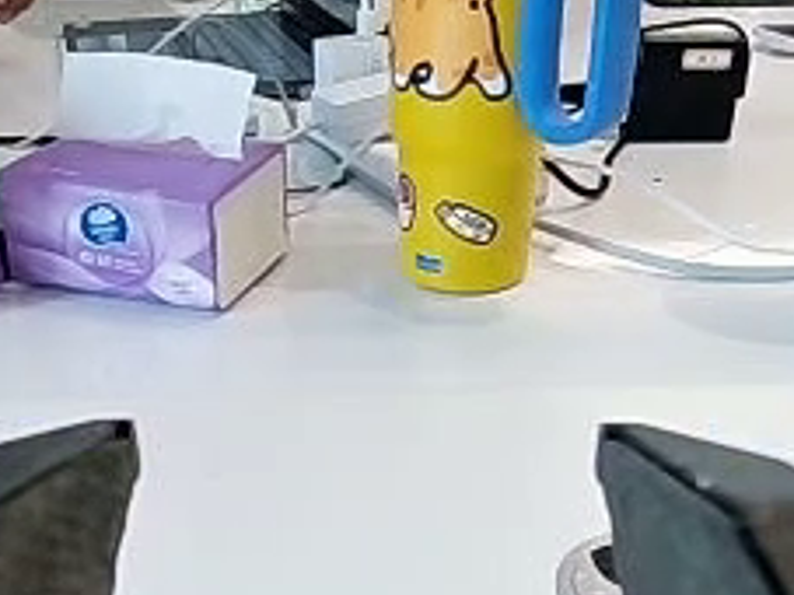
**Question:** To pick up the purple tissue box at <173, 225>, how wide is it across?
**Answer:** 66 millimetres

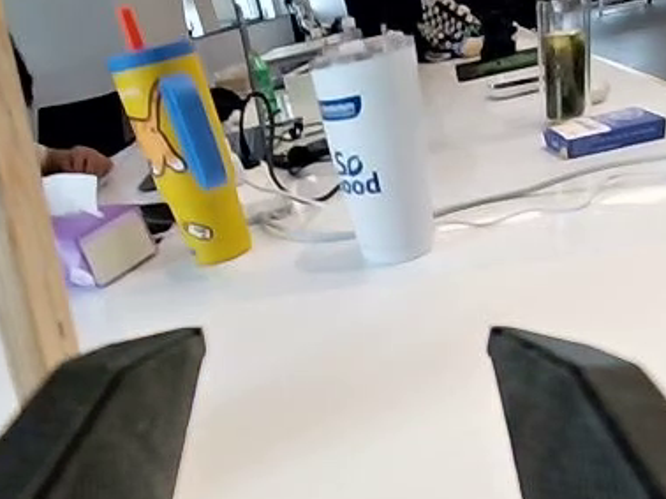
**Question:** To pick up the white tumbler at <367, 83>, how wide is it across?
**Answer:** 74 millimetres

